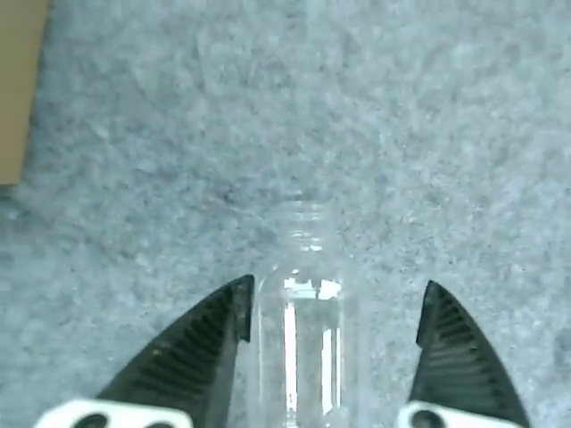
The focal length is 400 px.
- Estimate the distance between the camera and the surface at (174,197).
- I'd estimate 14.2cm.
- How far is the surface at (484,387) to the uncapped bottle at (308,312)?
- The distance is about 7.8cm.
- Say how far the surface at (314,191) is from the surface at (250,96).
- Approximately 4.1cm.
